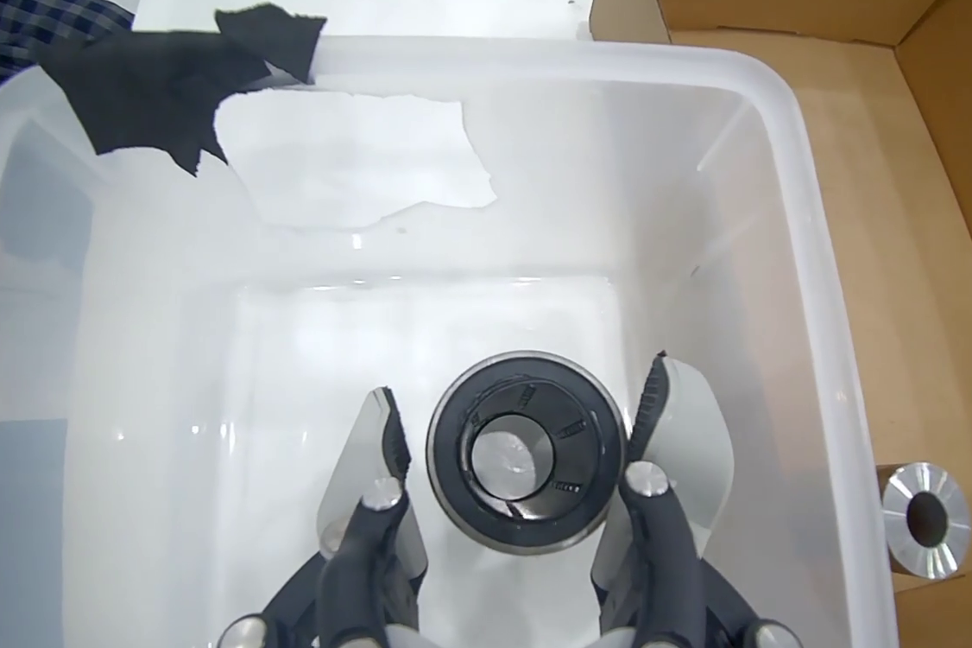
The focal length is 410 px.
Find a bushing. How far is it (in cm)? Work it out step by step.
Position in the image: (926, 520)
Endpoints: (920, 462), (933, 580)
Apparent size = sqrt((933 - 920)**2 + (580 - 462)**2) = 119 px
Real size ~ 3.8 cm
Depth = focal length * real size / apparent size = 410 * 3.8 / 119 = 13.1 cm
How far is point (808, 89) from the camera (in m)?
0.218
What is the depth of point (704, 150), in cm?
11.4
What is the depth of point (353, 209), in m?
0.136
